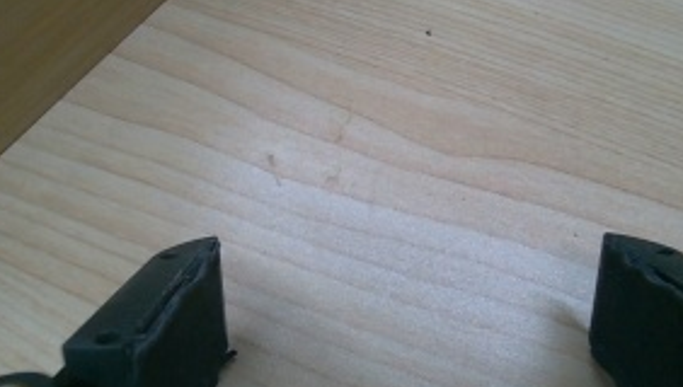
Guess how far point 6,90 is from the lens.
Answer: 127 millimetres
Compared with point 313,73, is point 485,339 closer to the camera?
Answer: yes
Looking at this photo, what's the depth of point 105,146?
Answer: 132 millimetres
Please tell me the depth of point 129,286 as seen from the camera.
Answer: 72 millimetres
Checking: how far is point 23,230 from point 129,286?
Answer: 64 millimetres
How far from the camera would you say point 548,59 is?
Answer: 144 millimetres
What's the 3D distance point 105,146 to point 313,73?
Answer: 56 millimetres
